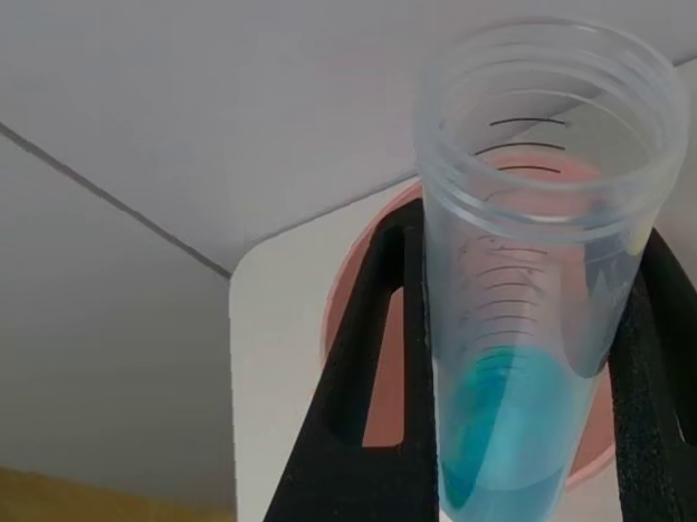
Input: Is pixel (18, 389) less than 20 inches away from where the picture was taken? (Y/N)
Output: N
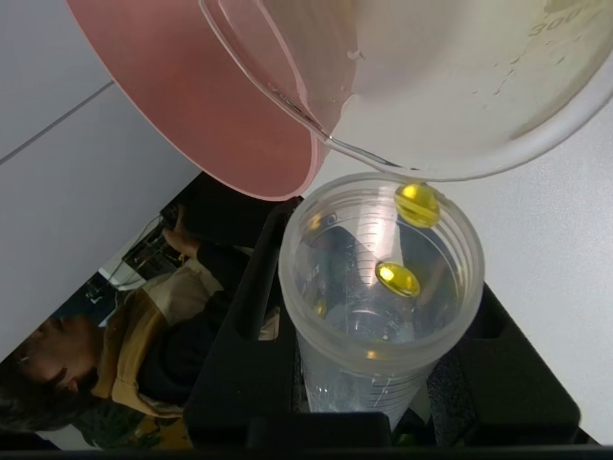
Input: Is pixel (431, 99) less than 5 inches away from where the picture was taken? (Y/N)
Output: N
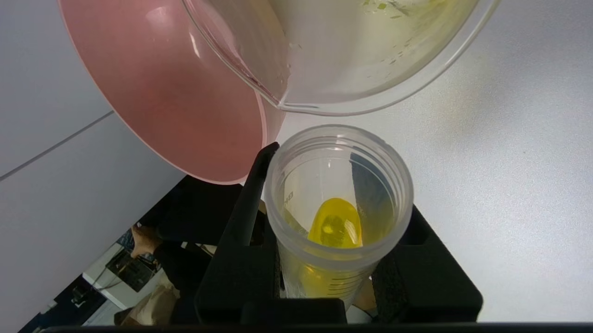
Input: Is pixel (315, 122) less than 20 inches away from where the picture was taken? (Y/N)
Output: Y
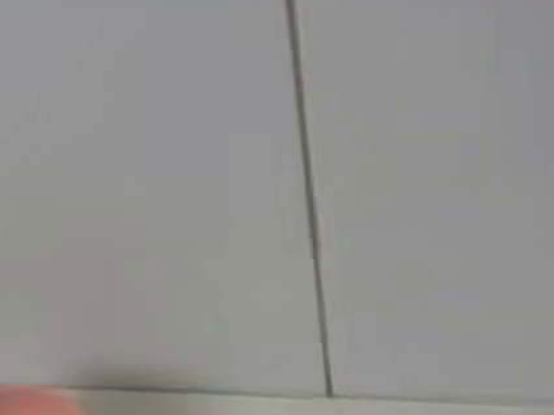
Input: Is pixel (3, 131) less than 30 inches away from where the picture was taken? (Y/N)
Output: Y
